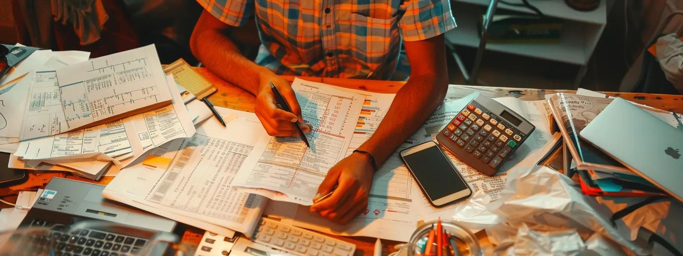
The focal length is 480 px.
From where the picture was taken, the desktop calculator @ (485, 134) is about 85.2 centimetres away.
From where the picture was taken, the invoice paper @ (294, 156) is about 83.7 centimetres away.
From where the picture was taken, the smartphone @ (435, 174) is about 82.3 centimetres away.
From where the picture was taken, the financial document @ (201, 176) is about 81.4 centimetres away.
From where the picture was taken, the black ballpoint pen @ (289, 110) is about 88.4 centimetres away.
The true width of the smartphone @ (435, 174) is 7.1 centimetres.
